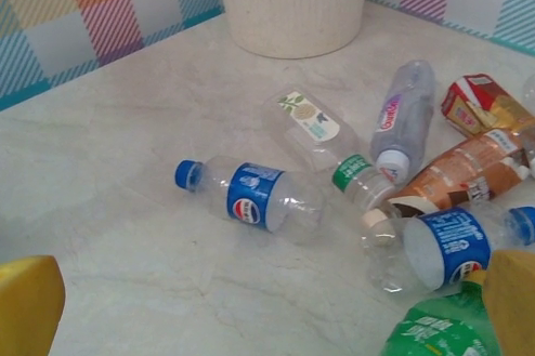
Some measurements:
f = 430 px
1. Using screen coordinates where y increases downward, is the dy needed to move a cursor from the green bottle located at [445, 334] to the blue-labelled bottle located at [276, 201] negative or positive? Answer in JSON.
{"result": "negative"}
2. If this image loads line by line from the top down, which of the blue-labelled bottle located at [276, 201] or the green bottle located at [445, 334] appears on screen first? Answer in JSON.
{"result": "the blue-labelled bottle"}
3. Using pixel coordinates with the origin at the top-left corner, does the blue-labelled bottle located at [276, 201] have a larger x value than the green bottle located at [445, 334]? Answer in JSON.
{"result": "no"}
